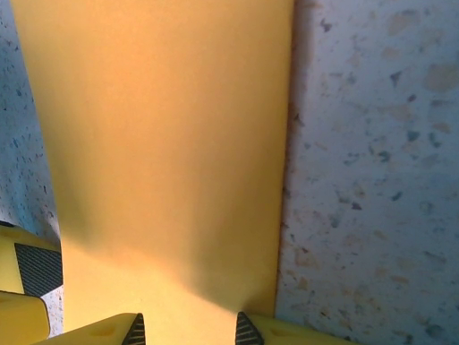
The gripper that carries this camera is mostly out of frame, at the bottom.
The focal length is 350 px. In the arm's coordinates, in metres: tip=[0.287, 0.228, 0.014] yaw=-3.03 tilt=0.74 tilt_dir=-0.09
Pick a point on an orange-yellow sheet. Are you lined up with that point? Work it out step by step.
Orange-yellow sheet: at (159, 79)
Going straight down, the gripper lands at: (213, 314)
Gap right in the picture ≈ -0.016 m
Gap up in the picture ≈ 0.063 m
Picture right, in the arm's axes = (cos(yaw), sin(yaw)) = (cos(-3.03), sin(-3.03)) = (-0.994, -0.111)
Picture up, in the arm's axes = (-sin(yaw), cos(yaw)) = (0.111, -0.994)
Move = gap right × picture right + gap up × picture up = -0.016 × (-0.994, -0.111) + 0.063 × (0.111, -0.994) = (0.023, -0.061) m
Goal = tip + move = (0.287, 0.228) + (0.023, -0.061) = (0.310, 0.167) m
Distance to move = √(0.023² + (-0.061)²) = 0.065 m
Lined up (within 0.02 m)? 0.065 ≥ 0.02, so no
